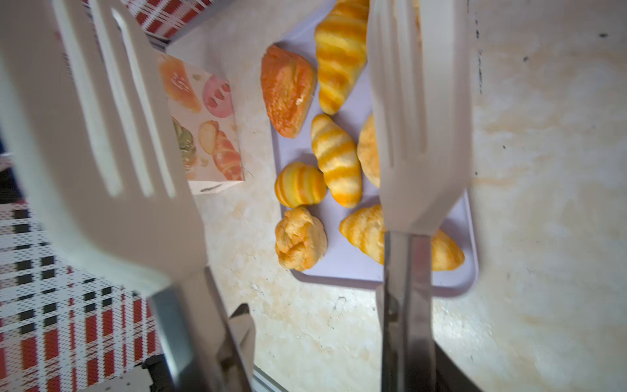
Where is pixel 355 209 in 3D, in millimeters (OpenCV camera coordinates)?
(54, 24, 311)

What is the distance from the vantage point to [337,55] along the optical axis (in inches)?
10.70

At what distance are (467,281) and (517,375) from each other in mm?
91

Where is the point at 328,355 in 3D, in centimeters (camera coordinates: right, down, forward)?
(1.6, 24.5, 34.9)

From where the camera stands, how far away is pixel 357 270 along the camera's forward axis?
31.3cm

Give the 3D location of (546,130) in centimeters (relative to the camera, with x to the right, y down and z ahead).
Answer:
(20.8, -5.2, 20.0)

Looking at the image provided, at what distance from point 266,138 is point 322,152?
6.25 inches

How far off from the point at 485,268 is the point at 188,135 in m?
0.449

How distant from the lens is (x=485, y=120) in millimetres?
224

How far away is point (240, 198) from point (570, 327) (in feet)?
1.582

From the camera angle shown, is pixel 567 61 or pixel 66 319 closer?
pixel 567 61

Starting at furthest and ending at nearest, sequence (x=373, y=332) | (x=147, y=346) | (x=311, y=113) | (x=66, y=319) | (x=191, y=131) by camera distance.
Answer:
1. (x=147, y=346)
2. (x=66, y=319)
3. (x=191, y=131)
4. (x=311, y=113)
5. (x=373, y=332)

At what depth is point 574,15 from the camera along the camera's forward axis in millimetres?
188

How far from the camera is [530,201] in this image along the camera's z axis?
207 millimetres

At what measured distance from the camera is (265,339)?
43.2 centimetres

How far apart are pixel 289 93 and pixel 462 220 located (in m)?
0.280

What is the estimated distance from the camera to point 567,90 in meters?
0.192

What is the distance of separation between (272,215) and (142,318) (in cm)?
64.9

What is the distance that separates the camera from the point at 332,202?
333mm

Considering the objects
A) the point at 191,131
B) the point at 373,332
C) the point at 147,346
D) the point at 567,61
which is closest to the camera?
the point at 567,61

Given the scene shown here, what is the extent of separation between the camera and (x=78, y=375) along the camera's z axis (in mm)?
582

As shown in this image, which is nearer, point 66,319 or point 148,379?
point 148,379
